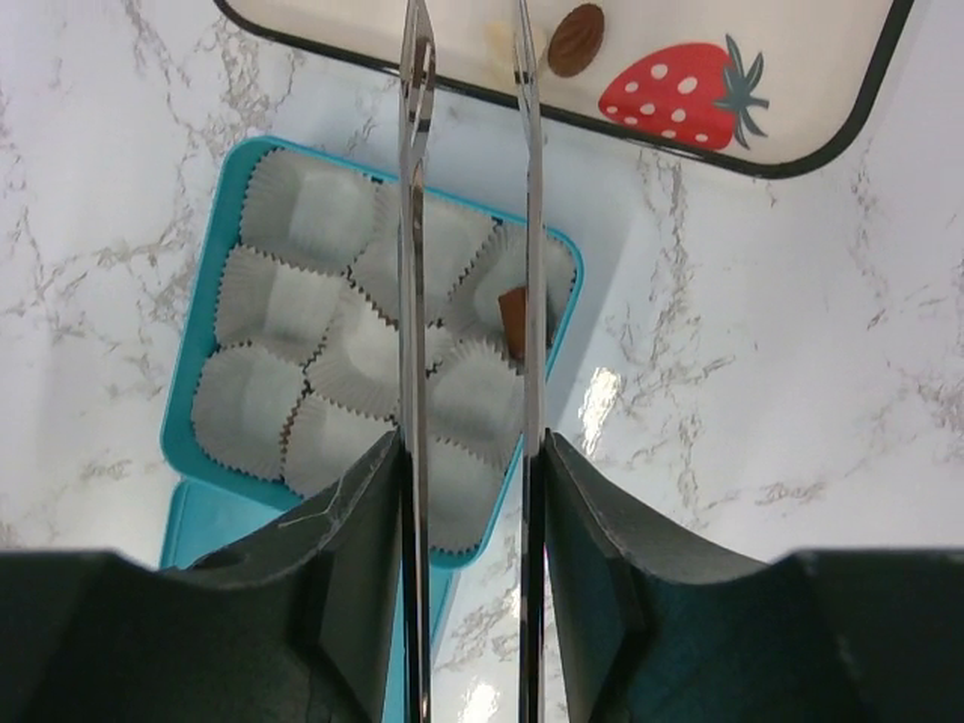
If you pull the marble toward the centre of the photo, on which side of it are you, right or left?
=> Left.
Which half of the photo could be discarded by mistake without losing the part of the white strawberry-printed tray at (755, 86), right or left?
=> Left.
